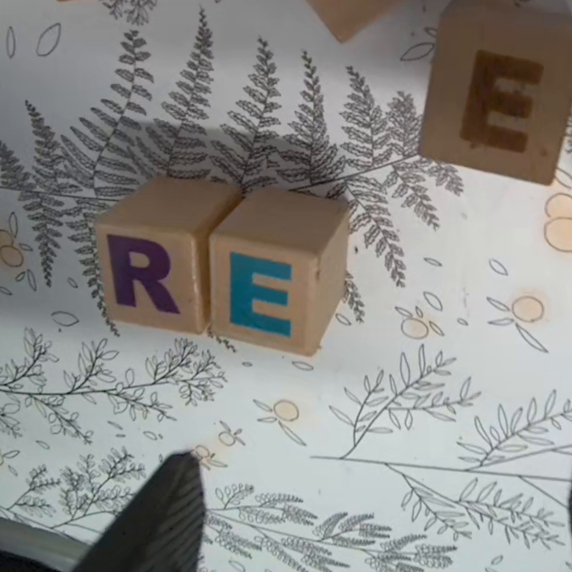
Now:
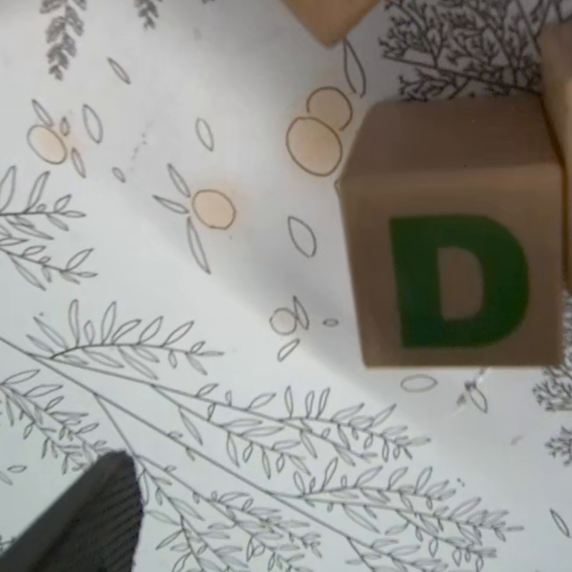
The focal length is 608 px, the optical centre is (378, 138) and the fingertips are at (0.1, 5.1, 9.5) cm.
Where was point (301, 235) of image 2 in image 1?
out of view
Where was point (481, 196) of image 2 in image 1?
out of view
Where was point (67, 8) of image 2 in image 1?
[389, 246]
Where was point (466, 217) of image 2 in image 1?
out of view
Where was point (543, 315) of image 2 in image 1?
out of view
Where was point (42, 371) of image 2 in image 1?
[479, 477]
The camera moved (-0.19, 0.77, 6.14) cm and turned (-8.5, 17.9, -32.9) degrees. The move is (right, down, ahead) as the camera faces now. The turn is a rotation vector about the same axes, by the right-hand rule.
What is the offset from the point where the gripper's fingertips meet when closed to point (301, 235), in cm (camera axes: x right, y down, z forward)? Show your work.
In image 1: out of view, so can't triangulate
Depth by eye ~ 11.9 cm
Right of the camera = (x - centre x) * depth / focal length = (301 - 378) * 11.9 / 608 = -1.5 cm
Down from the camera = (y - centre y) * depth / focal length = (235 - 138) * 11.9 / 608 = 1.9 cm
Offset = (right, down, depth) - fingertips = (-1.5, 1.9, 11.9) - (0.1, 5.1, 9.5) = (-1.6, -3.2, 2.4) cm
Would the fingertips close on that exact spot? no
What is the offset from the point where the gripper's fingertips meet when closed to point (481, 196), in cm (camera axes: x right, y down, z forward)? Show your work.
In image 1: out of view, so can't triangulate
Depth by eye ~ 7.9 cm
Right of the camera = (x - centre x) * depth / focal length = (481 - 378) * 7.9 / 608 = 1.3 cm
Down from the camera = (y - centre y) * depth / focal length = (196 - 138) * 7.9 / 608 = 0.8 cm
Offset = (right, down, depth) - fingertips = (1.3, 0.8, 7.9) - (0.1, 5.1, 9.5) = (1.2, -4.3, -1.6) cm
Would the fingertips close on that exact spot? no
